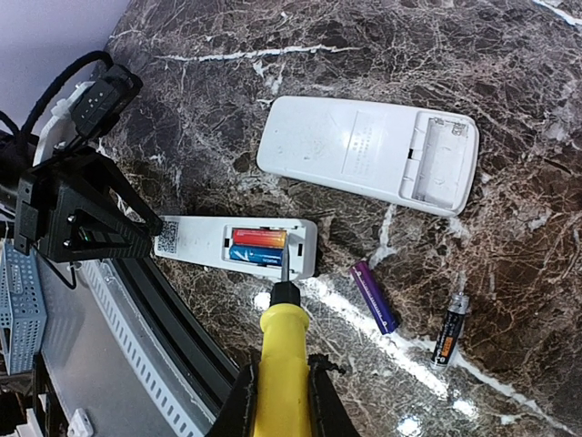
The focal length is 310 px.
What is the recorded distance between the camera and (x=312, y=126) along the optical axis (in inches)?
7.14

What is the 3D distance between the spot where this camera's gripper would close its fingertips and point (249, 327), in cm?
12.5

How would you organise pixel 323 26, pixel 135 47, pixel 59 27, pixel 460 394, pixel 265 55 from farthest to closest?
pixel 59 27 → pixel 135 47 → pixel 265 55 → pixel 323 26 → pixel 460 394

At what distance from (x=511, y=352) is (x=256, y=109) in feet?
0.77

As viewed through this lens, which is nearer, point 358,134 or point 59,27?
point 358,134

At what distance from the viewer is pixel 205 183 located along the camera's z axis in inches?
9.96

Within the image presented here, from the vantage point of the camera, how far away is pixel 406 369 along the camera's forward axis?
0.15 meters

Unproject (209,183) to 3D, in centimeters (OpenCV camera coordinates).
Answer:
(-6.0, -2.9, 25.0)

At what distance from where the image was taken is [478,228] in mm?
140

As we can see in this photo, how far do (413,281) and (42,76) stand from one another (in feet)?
2.27

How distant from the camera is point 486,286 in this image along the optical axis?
13.5cm

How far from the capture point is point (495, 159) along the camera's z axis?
0.14 m

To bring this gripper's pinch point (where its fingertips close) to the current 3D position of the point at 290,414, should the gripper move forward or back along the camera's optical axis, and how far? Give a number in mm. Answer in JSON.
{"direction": "back", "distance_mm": 28}

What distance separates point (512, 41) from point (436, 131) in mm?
86

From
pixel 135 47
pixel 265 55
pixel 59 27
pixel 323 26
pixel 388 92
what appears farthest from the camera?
pixel 59 27

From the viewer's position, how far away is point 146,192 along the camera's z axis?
1.000ft

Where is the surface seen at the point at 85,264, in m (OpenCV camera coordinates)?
(-0.279, 0.064, 0.378)

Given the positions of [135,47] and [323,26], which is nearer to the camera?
[323,26]

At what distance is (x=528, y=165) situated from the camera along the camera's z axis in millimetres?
127

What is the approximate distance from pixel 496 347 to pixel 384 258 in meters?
0.08

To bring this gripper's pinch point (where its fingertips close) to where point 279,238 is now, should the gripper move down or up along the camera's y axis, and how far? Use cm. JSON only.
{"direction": "up", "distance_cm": 4.0}

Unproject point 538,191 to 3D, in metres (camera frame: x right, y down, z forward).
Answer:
(0.133, -0.014, 0.123)

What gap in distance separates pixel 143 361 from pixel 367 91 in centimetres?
32.0

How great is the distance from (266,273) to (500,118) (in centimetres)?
16.5

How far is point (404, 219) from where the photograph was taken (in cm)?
16.4

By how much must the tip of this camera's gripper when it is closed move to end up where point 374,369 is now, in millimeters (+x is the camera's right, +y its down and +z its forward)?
(53, 35, 69)

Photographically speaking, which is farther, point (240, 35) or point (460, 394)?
point (240, 35)
